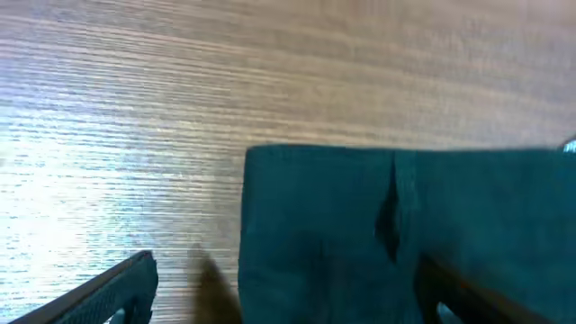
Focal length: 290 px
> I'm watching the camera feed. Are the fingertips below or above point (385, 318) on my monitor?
above
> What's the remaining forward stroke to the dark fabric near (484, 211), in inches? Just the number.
2.5
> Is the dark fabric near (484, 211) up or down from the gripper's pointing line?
down
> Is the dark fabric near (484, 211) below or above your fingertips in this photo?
above
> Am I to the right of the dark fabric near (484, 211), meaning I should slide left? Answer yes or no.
no
